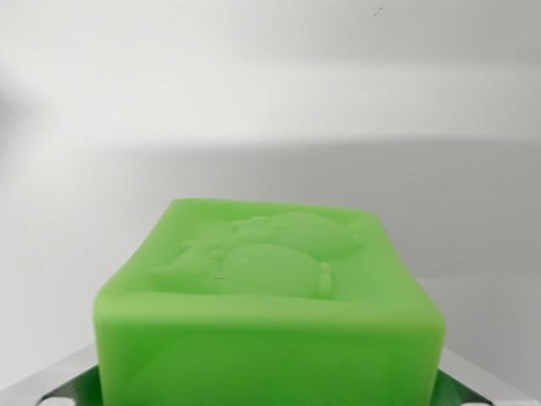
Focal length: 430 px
1. Now determine: the spot at pixel (7, 106) or the spot at pixel (307, 326), which is farther from the camera?
The spot at pixel (7, 106)
2. For this image, determine the depth of the spot at pixel (117, 101).
Around 165 mm
3. Distance between the spot at pixel (495, 206) and the spot at pixel (117, 101) please
Around 156 mm
4. Can you tell how far the spot at pixel (232, 83) is from the camera?
Around 163 mm
